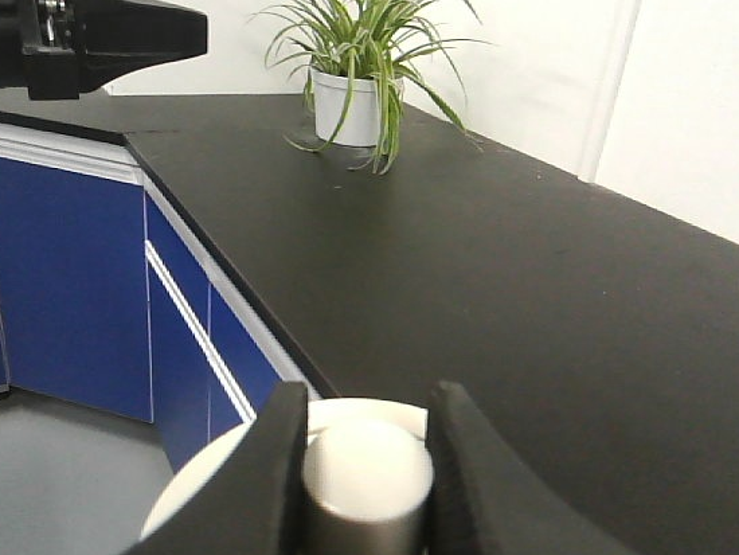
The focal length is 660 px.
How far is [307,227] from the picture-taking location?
89.7 centimetres

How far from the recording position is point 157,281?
4.178 feet

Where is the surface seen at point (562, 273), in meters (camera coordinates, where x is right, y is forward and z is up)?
(0.249, 0.855, 0.005)

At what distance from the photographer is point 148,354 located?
145.7cm

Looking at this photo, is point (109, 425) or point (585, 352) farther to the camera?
point (109, 425)

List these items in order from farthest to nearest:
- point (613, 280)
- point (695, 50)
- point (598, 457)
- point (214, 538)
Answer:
point (695, 50) → point (613, 280) → point (598, 457) → point (214, 538)

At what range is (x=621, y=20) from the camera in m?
1.114

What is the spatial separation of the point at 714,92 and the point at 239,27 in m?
0.969

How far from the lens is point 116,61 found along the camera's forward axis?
1.112 feet

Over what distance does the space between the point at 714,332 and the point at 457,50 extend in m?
0.948

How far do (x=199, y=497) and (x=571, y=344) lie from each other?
661mm

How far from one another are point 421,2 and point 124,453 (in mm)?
1164

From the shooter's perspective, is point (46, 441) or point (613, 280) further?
point (46, 441)

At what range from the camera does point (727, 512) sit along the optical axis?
1.655ft

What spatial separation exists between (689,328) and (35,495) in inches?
51.15

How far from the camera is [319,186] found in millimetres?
1053

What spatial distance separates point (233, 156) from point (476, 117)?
1.979 ft

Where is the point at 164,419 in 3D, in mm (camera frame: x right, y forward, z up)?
(-442, 1441, -309)

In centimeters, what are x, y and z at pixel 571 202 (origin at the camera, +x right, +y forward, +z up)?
(34.0, 111.3, 12.7)

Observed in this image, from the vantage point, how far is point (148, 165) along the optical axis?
105.7cm

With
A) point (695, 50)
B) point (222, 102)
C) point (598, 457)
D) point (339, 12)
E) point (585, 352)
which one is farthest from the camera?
point (222, 102)

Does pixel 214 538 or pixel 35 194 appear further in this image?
pixel 35 194

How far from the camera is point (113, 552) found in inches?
50.72
